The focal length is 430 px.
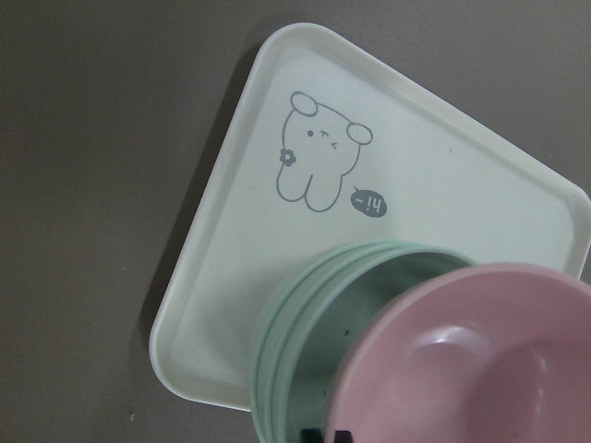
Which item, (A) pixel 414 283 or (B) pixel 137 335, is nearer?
(B) pixel 137 335

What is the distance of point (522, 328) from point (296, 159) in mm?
148

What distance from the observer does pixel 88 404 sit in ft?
0.732

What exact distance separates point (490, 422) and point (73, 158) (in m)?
0.244

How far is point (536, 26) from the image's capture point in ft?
1.065

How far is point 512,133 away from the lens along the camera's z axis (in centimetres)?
32.3

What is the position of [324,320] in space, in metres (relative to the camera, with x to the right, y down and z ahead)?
(0.017, 0.056, 0.250)

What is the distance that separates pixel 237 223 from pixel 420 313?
111mm

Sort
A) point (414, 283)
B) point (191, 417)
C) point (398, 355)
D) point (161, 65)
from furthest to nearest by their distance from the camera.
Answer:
point (414, 283) > point (191, 417) > point (161, 65) > point (398, 355)

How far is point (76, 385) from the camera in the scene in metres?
0.220

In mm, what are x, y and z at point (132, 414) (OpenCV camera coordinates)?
(-88, 103, 232)

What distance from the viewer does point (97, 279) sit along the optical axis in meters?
0.220

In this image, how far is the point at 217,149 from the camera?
0.783ft

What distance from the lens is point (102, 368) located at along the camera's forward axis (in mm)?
224

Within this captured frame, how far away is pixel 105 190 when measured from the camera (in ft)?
0.717

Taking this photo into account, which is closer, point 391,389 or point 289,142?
point 391,389

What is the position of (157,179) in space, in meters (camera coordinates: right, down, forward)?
(-0.073, -0.024, 0.228)

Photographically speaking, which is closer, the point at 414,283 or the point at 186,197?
the point at 186,197

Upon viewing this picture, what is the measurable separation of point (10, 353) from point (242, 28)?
0.206 metres

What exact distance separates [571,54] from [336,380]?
332 millimetres

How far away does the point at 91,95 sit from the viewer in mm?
213

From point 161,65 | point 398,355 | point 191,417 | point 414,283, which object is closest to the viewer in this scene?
point 398,355

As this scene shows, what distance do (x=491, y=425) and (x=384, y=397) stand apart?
0.059 m
